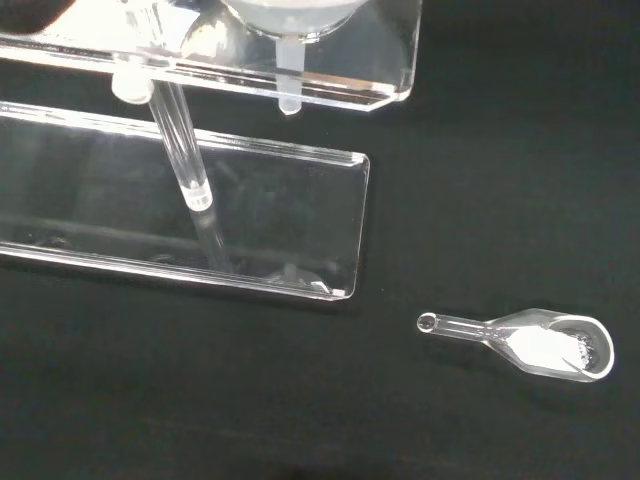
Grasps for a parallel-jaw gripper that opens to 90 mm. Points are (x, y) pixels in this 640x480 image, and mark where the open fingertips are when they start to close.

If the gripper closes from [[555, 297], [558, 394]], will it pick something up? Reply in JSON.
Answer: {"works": true}

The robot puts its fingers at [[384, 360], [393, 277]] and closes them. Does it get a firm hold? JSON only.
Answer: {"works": false, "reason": "misses"}

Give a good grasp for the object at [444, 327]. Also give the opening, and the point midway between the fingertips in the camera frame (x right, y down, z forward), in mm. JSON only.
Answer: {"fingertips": [[539, 293], [564, 397]], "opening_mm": 59, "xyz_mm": [129, 58, 348]}

